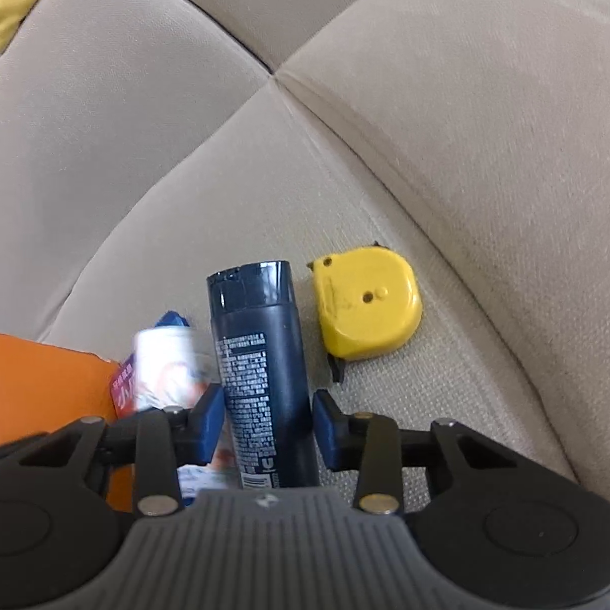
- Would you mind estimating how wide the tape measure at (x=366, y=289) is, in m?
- Somewhere near 0.05 metres.
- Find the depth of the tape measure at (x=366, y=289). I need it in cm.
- Its depth is about 17 centimetres.
